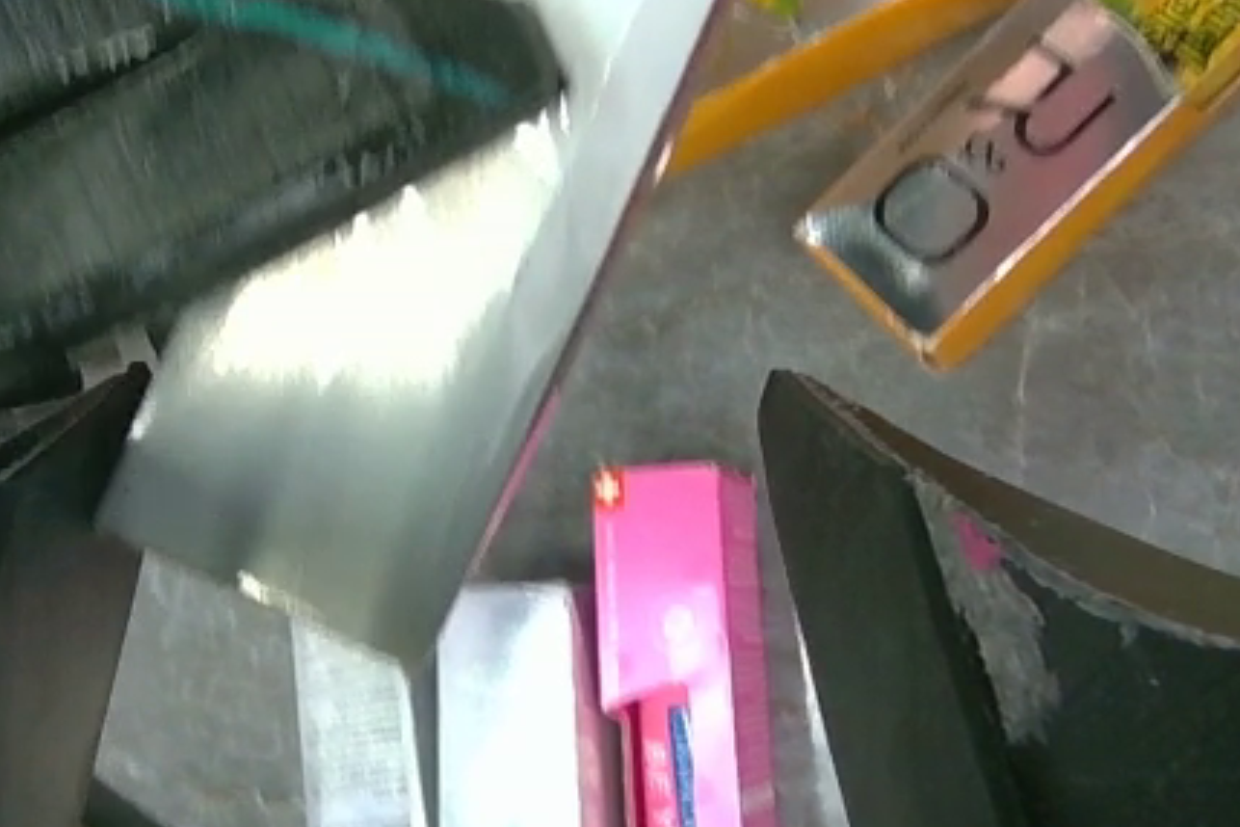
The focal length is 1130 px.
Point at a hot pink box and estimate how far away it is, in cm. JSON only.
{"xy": [683, 652], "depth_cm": 29.4}
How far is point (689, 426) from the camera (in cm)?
34.5
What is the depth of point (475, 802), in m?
0.308
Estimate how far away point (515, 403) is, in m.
0.117
